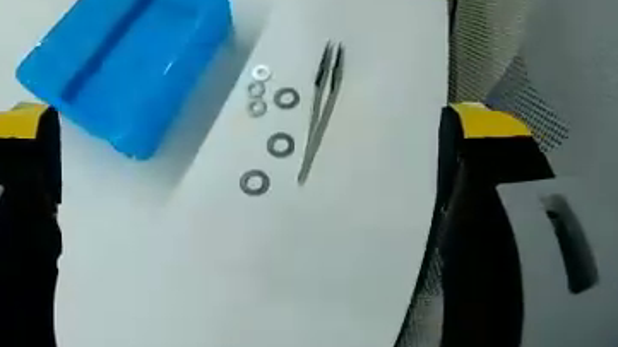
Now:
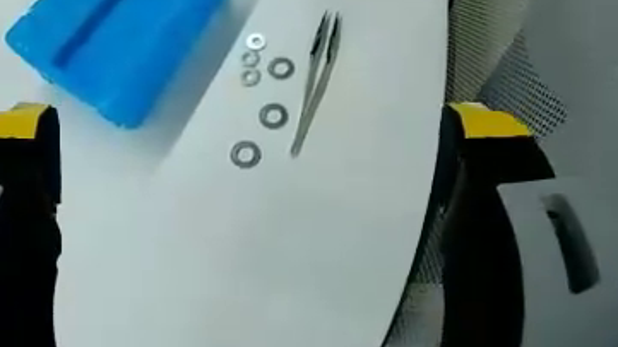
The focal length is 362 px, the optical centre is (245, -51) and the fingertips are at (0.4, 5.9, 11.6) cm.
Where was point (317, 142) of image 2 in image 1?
[323, 168]
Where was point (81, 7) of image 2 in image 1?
[88, 41]
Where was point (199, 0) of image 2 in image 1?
[205, 35]
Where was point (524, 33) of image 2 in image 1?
[523, 50]
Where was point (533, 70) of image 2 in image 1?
[532, 87]
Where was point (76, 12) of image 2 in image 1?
[83, 46]
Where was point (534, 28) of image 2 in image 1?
[533, 46]
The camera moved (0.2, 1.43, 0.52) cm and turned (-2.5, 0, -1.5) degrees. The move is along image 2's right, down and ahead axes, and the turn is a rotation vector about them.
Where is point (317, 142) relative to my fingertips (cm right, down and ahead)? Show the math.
In image 1: (323, 168)
Lens distortion: too large to triangulate
Depth by eye ≈ 20.6 cm
Right of the camera ≈ 4.6 cm
Down from the camera ≈ 12.4 cm
From the fingertips = (right, down, depth) − fingertips = (4.6, 12.4, 20.6) − (0.4, 5.9, 11.6) = (4.2, 6.5, 9.0) cm
Between the fingers? no
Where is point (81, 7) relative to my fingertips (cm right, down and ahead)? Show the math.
In image 1: (88, 41)
Lens distortion: too large to triangulate
Depth by eye ≈ 29.9 cm
Right of the camera ≈ -14.7 cm
Down from the camera ≈ 5.2 cm
From the fingertips = (right, down, depth) − fingertips = (-14.7, 5.2, 29.9) − (0.4, 5.9, 11.6) = (-15.1, -0.7, 18.3) cm
Between the fingers? no
